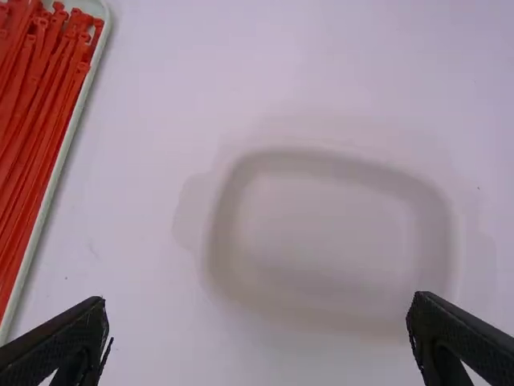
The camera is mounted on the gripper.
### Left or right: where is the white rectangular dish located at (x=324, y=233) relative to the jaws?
right

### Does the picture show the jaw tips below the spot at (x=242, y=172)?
yes

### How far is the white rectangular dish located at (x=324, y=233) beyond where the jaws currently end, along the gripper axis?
16.2 cm

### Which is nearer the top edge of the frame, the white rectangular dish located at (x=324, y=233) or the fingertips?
the white rectangular dish located at (x=324, y=233)

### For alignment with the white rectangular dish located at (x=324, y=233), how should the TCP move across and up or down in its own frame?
5.6 cm right and 7.5 cm down

